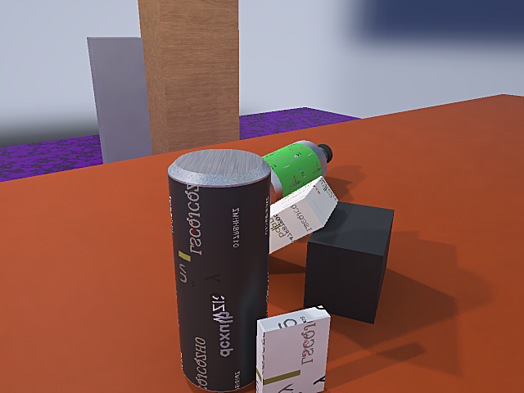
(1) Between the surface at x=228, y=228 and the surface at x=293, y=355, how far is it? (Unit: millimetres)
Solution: 82 mm
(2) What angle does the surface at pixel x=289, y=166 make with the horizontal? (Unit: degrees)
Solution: 43°
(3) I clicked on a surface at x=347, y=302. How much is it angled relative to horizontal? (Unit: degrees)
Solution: 90°
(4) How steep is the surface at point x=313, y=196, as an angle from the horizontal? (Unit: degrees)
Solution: 52°
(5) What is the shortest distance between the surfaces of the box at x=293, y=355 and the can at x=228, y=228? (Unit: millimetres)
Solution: 6 mm
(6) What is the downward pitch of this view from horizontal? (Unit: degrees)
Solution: 22°
